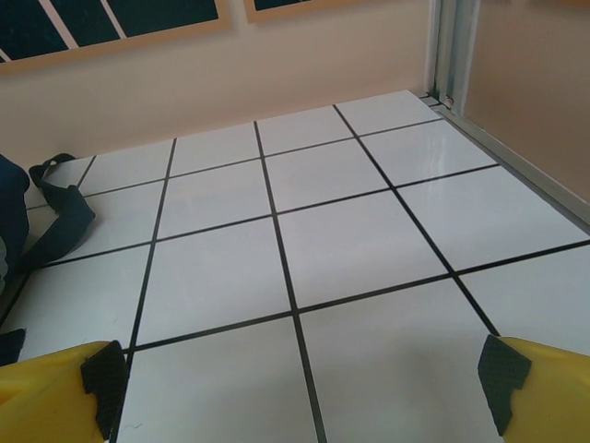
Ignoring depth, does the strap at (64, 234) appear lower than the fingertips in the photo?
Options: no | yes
no
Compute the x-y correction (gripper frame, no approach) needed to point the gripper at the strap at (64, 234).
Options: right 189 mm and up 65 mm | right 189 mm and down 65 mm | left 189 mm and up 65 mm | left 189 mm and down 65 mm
left 189 mm and down 65 mm
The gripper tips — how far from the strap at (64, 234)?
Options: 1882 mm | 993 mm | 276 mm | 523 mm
276 mm
